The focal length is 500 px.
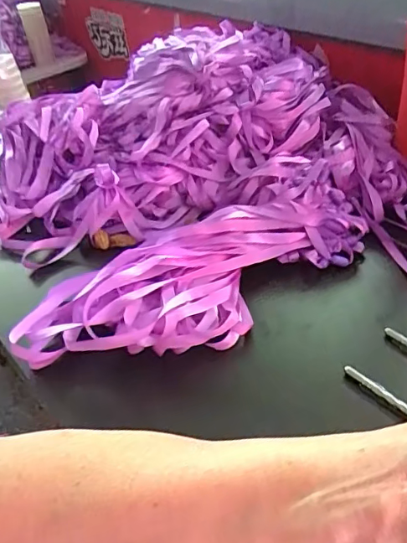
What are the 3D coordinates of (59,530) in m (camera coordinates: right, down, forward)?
(-0.068, 0.123, 0.247)

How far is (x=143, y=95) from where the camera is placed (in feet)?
1.806

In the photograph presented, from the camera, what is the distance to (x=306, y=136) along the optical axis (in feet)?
1.660

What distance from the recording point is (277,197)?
0.470 metres

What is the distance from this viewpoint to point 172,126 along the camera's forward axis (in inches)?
20.55

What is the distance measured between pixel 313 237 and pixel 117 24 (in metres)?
0.960

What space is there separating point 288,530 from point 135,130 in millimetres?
432

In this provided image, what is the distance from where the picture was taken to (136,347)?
0.370 metres

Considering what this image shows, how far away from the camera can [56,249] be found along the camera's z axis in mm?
520

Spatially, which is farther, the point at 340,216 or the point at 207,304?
the point at 340,216

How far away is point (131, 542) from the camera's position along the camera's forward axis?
0.235 m

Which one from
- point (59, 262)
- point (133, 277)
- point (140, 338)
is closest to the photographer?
point (140, 338)

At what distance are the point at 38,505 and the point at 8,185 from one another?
0.435 metres

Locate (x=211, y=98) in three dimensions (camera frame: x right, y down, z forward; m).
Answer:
(0.009, -0.188, 0.532)

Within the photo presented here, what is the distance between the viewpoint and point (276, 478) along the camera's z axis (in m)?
0.224

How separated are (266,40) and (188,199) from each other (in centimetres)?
30.5

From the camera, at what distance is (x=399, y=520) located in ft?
0.654

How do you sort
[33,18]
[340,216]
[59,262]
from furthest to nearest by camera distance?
[33,18]
[59,262]
[340,216]

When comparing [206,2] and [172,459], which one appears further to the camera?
[206,2]

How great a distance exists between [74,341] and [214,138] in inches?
10.15

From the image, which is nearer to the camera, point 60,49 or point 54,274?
point 54,274

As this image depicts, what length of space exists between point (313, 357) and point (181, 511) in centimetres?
19.0

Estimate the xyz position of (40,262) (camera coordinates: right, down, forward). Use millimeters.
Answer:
(-161, -9, 504)
